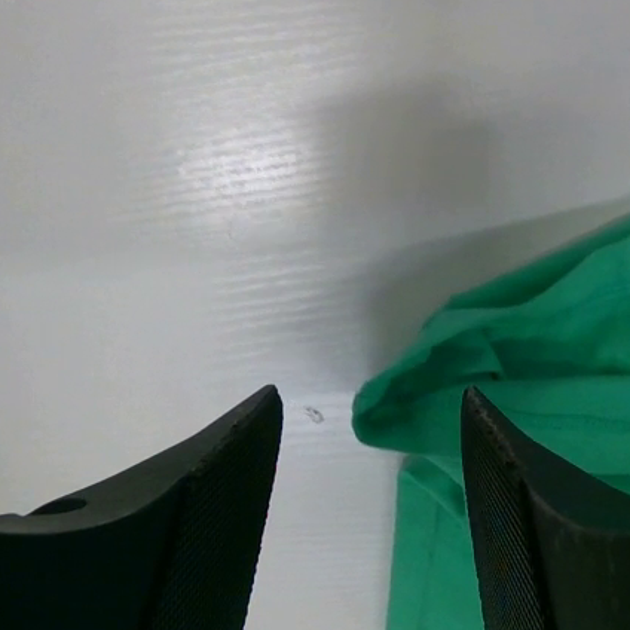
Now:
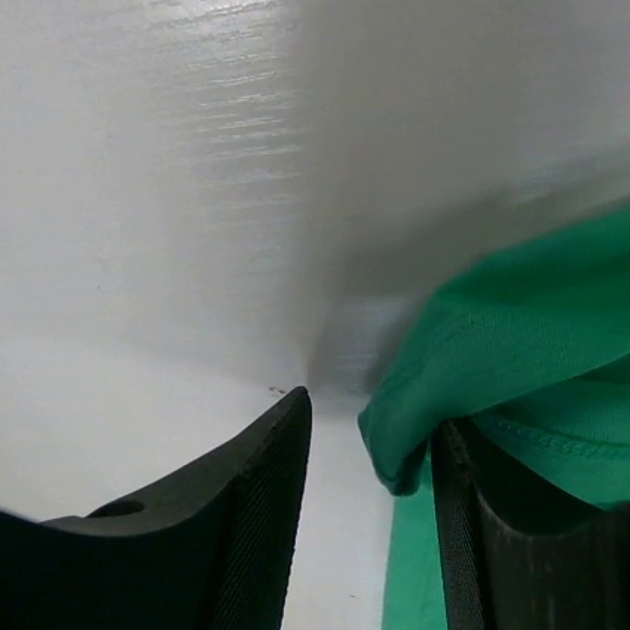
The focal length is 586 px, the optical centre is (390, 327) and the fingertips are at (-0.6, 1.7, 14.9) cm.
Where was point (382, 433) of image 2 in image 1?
[367, 426]
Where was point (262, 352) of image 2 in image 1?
[286, 371]
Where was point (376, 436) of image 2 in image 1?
[363, 430]
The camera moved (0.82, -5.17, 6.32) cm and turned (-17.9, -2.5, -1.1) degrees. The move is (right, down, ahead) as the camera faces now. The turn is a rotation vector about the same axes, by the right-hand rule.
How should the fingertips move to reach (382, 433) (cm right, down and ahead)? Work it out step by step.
Same point in image 1: (367, 426)
Lens distortion: small
Corrected for the turn = (367, 426) rotated by (17.9, 2.5, 1.1) degrees = (393, 241)
Shift in y = 241 - 433 = -192 px
Pixels from centre = 241 - 327 = -86 px
Depth = (focal length · move down - pixels from centre · move ahead) / shift = (586 · (-5.17) - (-86) · 6.32) / (-192) = (-3029.62 - (-543.52)) / (-192) = -2486.1 / (-192) = 12.9 cm
Right of the camera = (x - centre x) · depth / focal length = (382 - 390) · 12.9 / 586 = -0.2 cm
Down from the camera = (y - centre y) · depth / focal length = (433 - 327) · 12.9 / 586 = 2.3 cm
Offset = (right, down, depth) - fingertips = (-0.2, 2.3, 12.9) - (-0.6, 1.7, 14.9) = (0.4, 0.6, -2.0) cm
Between the fingers? maybe
